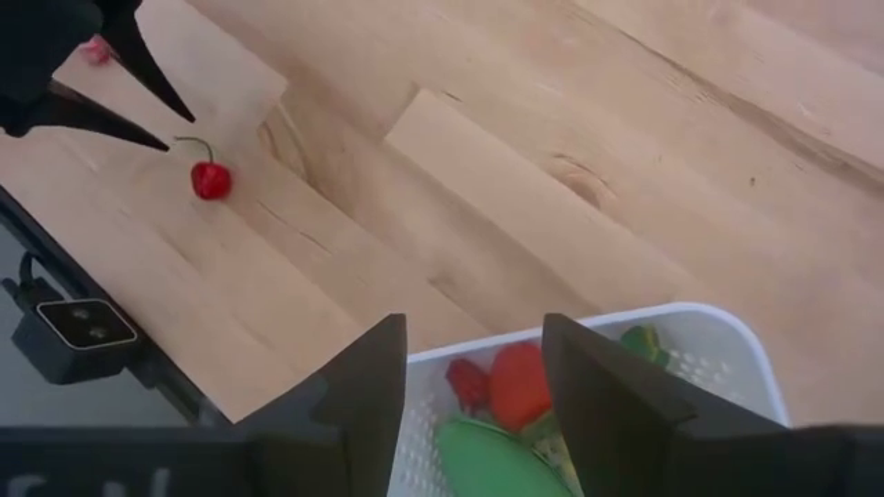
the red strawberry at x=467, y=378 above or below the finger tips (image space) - below
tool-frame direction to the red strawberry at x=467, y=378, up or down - down
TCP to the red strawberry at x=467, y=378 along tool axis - 105mm
